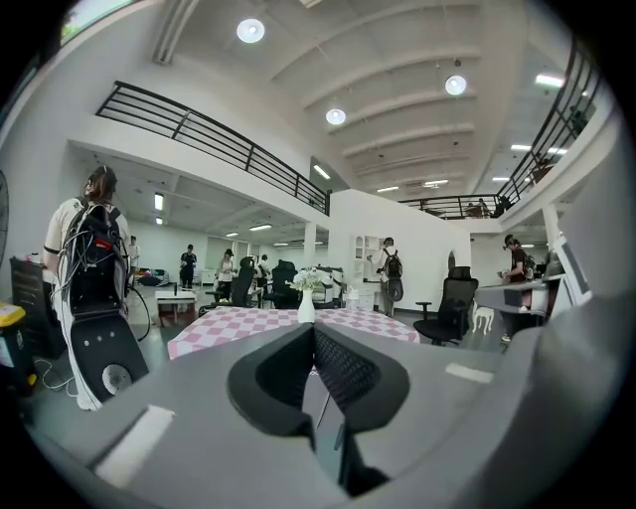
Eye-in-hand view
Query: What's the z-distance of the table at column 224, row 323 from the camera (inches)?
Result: 26
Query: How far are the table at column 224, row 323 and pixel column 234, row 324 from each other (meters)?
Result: 0.05
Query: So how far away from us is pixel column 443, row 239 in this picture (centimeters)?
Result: 275
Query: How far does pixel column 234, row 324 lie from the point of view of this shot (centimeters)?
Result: 68
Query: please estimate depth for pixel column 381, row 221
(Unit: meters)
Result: 3.54
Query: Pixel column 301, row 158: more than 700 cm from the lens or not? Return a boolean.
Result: False
